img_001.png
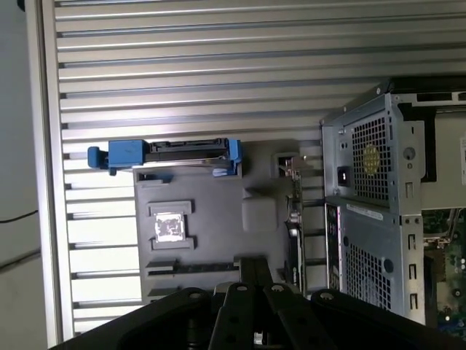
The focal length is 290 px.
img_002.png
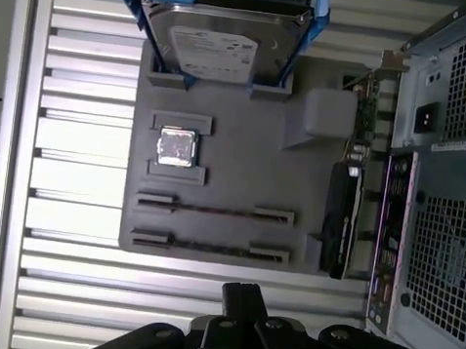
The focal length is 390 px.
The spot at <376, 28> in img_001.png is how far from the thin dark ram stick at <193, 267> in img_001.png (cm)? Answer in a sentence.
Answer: The distance is about 39.3 cm.
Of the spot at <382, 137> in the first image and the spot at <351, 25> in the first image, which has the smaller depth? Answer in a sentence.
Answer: The spot at <382, 137> in the first image is closer.
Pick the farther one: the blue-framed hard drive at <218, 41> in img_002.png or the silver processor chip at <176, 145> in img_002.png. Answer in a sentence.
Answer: The silver processor chip is farther.
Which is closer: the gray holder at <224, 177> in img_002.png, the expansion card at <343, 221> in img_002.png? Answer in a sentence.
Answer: The expansion card sits closer.
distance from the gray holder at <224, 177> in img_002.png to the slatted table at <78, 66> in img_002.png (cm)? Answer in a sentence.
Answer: I'd say 17.7 cm.
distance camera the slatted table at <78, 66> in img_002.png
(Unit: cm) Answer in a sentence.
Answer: It's 36.5 cm away.
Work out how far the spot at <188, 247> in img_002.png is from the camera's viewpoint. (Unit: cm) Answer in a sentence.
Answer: It's 35.7 cm away.
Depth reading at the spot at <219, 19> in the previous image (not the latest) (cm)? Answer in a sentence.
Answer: It's 37.5 cm away.
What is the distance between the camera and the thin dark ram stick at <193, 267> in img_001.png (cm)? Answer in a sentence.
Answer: The thin dark ram stick at <193, 267> in img_001.png sits about 36.6 cm away.
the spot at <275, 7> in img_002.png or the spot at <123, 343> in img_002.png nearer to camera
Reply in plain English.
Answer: The spot at <123, 343> in img_002.png, by the look of it.
